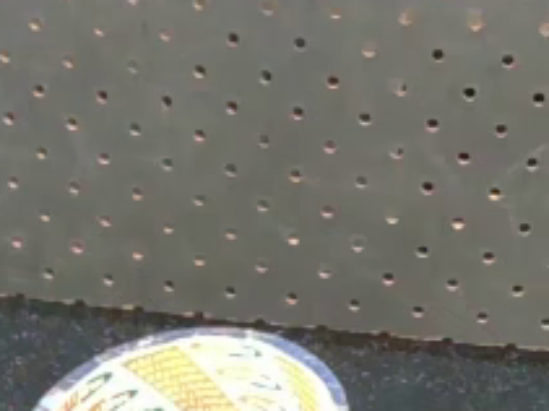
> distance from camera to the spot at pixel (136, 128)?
35.3 centimeters
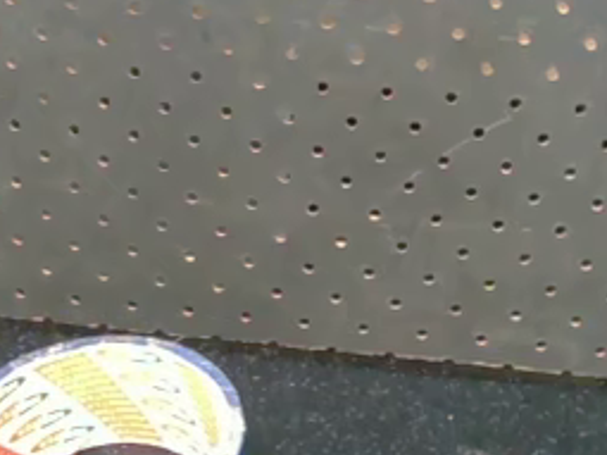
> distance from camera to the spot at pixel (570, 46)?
30.0 centimeters
